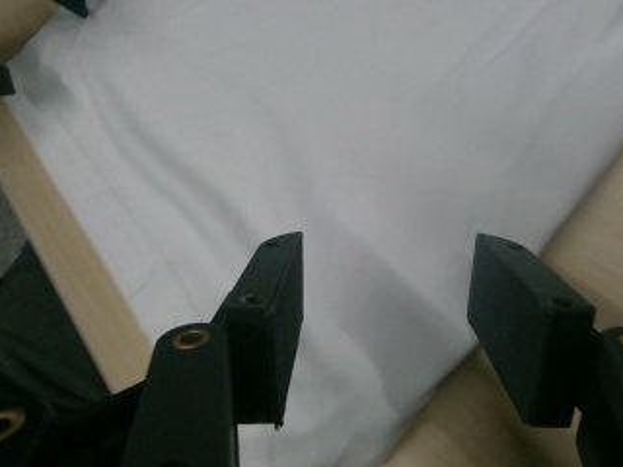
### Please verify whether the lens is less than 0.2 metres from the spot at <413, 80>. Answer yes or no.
yes

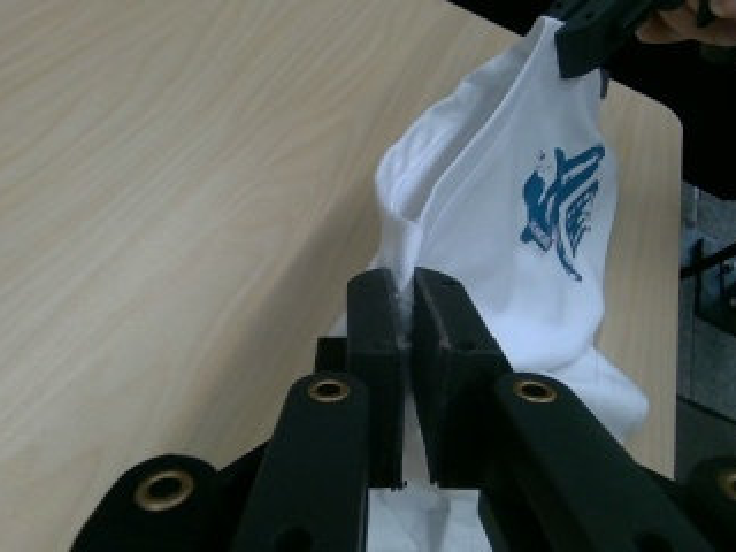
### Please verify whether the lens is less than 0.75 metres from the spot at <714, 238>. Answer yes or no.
no

